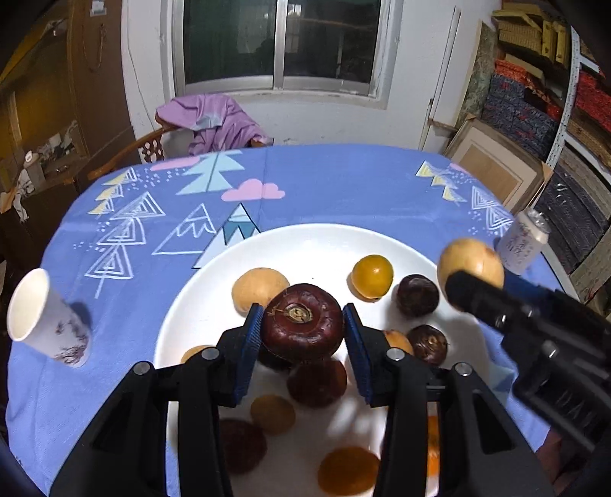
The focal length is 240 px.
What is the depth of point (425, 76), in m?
0.885
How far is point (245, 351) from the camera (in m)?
0.083
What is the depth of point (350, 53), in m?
0.910
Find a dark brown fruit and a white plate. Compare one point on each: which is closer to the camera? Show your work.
Dark brown fruit: at (302, 325), depth ≈ 10.5 cm
White plate: at (319, 254), depth ≈ 22.2 cm
Depths: 10.5 < 22.2
Closer: dark brown fruit
